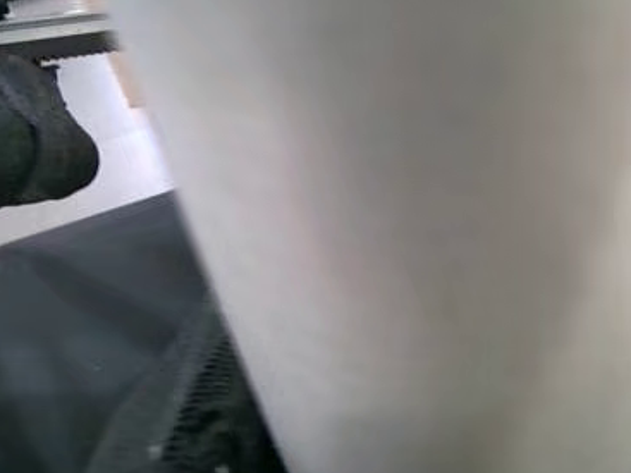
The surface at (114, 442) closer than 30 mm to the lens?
no
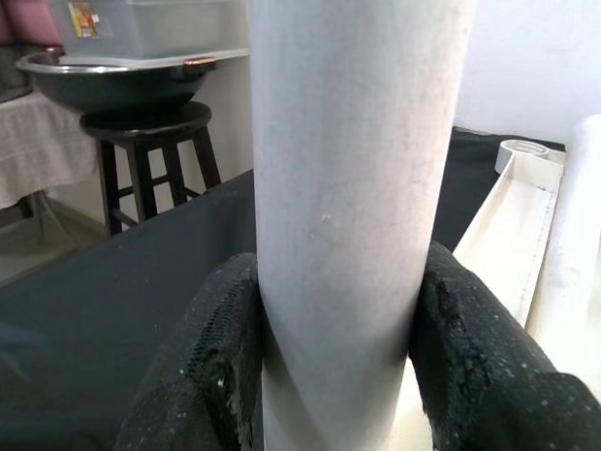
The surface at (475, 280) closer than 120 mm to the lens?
yes
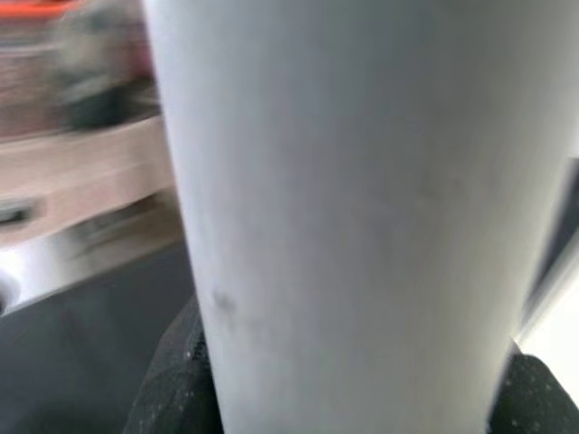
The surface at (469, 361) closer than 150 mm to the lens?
yes
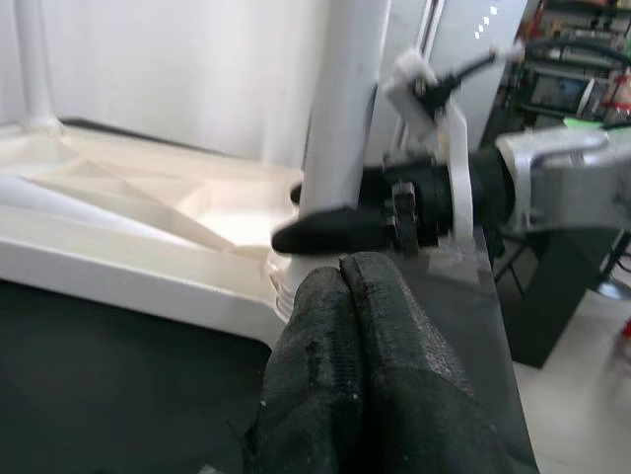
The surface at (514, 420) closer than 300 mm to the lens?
yes
